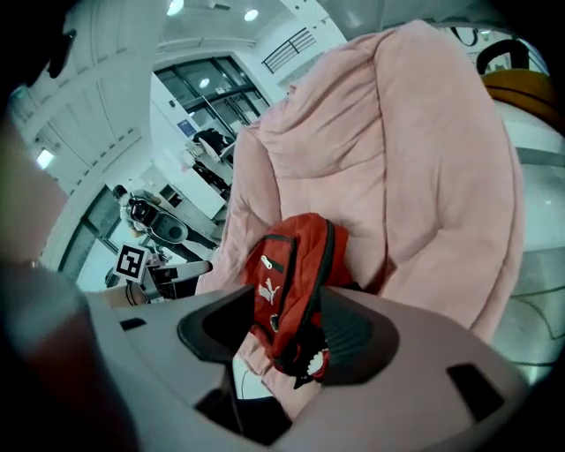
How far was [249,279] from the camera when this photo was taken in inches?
13.66

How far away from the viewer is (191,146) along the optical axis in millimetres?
2230

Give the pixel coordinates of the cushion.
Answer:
[424,177]

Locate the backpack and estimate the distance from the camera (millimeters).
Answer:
[296,283], 199 millimeters

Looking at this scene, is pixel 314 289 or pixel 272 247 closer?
pixel 314 289

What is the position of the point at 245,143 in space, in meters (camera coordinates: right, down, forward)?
(-0.142, -0.284, 0.420)

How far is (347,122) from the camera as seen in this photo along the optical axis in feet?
0.636

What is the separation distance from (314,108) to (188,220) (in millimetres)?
2707

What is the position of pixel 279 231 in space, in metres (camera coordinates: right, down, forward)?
(-0.018, 0.022, 0.350)

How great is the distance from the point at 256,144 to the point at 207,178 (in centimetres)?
271.7

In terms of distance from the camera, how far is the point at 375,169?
0.206 metres

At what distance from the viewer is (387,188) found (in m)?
0.188

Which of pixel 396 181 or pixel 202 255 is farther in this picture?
pixel 202 255

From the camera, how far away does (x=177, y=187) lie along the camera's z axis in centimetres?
197.8

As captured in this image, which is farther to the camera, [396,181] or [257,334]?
[257,334]

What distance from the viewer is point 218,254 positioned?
459 millimetres

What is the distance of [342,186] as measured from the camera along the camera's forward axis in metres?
0.278

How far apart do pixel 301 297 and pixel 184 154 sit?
10.822 feet

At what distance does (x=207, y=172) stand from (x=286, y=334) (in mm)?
3155
